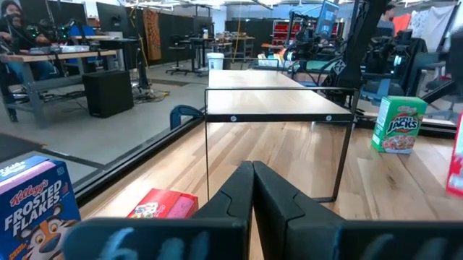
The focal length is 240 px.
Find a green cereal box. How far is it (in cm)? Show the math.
Location: (402, 109)
Edges: (391, 153), (405, 97)
Size in the image = √((405 - 391)² + (153 - 97)²) = 58 px
Actual size ≈ 12.8 cm
Depth = focal length × actual size / size in the image = 240 × 12.8 / 58 = 53.0 cm
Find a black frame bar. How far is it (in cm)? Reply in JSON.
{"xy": [346, 118], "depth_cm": 31.6}
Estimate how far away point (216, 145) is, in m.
0.554
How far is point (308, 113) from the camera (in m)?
0.311
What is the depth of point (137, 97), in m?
4.191
